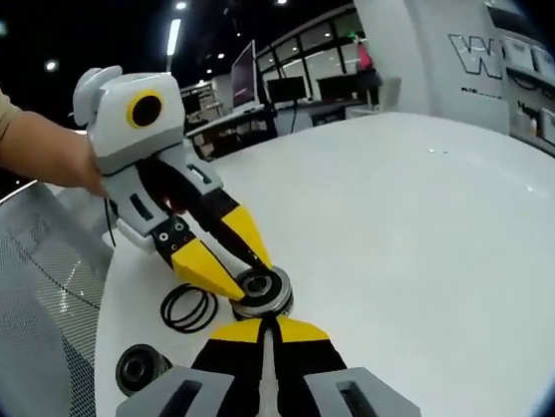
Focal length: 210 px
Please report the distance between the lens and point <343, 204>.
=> About 9.0 in from the camera.
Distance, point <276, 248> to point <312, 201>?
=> Just about 3.5 in.
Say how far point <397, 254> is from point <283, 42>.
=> Roughly 170.7 in.
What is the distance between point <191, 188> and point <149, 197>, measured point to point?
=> 1.2 in or so.
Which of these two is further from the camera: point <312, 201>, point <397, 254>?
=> point <312, 201>
